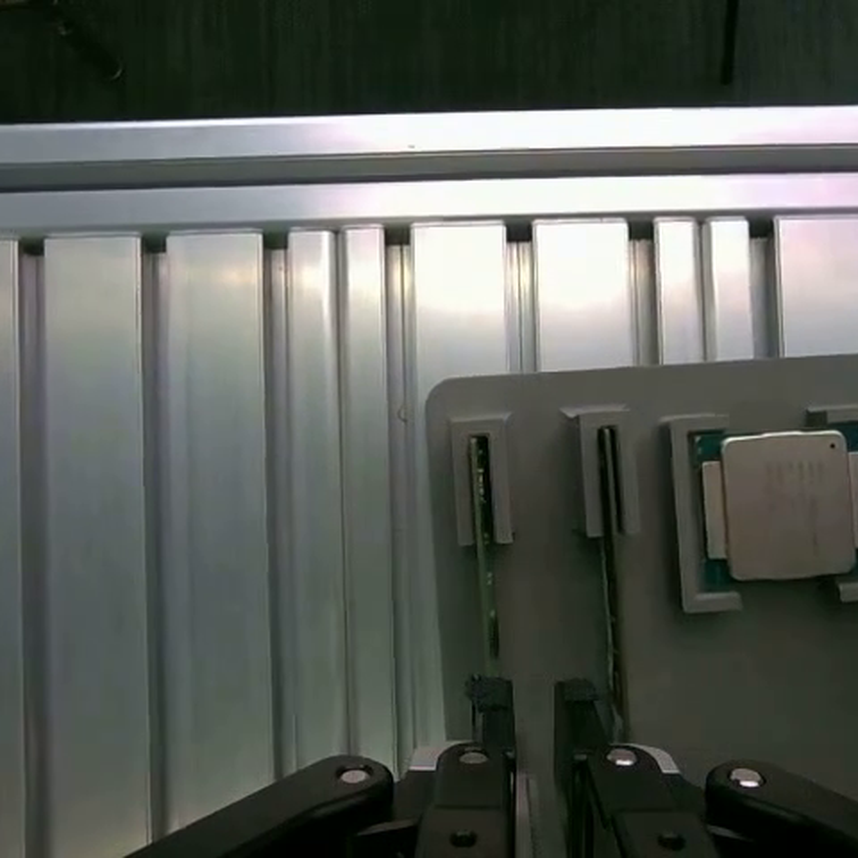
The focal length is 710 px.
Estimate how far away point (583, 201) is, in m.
0.230
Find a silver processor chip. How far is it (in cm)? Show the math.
Position in the image: (789, 499)
Edges: (787, 432), (795, 579)
Size in pixels = √((795 - 787)² + (579 - 432)²) = 147 px
Real size ≈ 4.3 cm
Depth = focal length × real size / size in pixels = 710 × 4.3 / 147 = 20.8 cm
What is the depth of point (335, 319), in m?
0.228
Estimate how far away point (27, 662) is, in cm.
22.2
